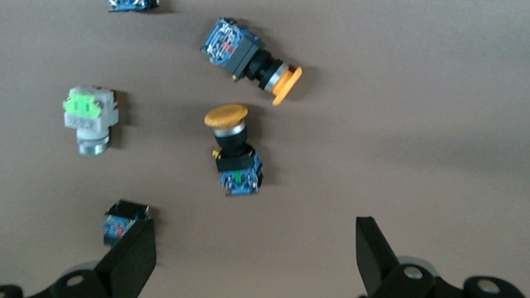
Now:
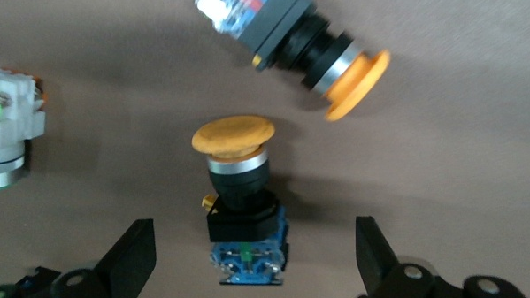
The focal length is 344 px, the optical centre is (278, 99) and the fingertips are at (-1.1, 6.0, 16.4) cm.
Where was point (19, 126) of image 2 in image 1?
[108, 118]
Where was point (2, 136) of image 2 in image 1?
[101, 124]
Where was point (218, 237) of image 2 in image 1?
[223, 168]
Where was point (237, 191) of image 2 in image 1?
[230, 145]
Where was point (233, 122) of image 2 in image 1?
[225, 108]
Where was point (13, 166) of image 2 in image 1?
[104, 141]
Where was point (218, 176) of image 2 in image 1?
[220, 138]
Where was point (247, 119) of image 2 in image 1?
[232, 106]
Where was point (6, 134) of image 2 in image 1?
[103, 123]
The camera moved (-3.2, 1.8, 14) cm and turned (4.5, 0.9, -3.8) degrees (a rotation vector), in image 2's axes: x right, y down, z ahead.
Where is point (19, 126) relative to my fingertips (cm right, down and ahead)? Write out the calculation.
Match in image 1: (108, 118)
Lens distortion: small
With the camera's turn undone = (108, 118) rotated by (-4.5, -0.9, 3.8) degrees = (98, 134)
Shift in x = 98 - 19 = 79 px
Pixels from centre = 98 - 278 = -180 px
Depth = (focal length * move right - pixels from centre * move ahead) / shift = (344 * (-3.2) - (-180) * 14) / 79 = (-1100.8 - (-2520)) / 79 = 1419.2 / 79 = 18.0 cm
Right of the camera = (x - centre x) * depth / focal length = (19 - 278) * 18.0 / 344 = -13.6 cm
Down from the camera = (y - centre y) * depth / focal length = (126 - 99) * 18.0 / 344 = 1.4 cm
From the fingertips = (right, down, depth) - fingertips = (-13.6, 1.4, 18.0) - (-1.1, 6.0, 16.4) = (-12.5, -4.6, 1.6) cm
Would closing now pinch that exact spot? no
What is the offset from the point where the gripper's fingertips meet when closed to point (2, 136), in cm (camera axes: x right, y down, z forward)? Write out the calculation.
Match in image 1: (101, 124)
Lens distortion: small
With the camera's turn undone = (101, 124) rotated by (-4.5, -0.9, 3.8) degrees = (91, 139)
Shift in x = 91 - 2 = 89 px
Pixels from centre = 91 - 278 = -187 px
Depth = (focal length * move right - pixels from centre * move ahead) / shift = (344 * (-3.2) - (-187) * 14) / 89 = (-1100.8 - (-2618)) / 89 = 1517.2 / 89 = 17.0 cm
Right of the camera ≈ -13.8 cm
Down from the camera ≈ 1.9 cm
From the fingertips = (right, down, depth) - fingertips = (-13.8, 1.9, 17.0) - (-1.1, 6.0, 16.4) = (-12.7, -4.1, 0.6) cm
Would closing now pinch that exact spot? no
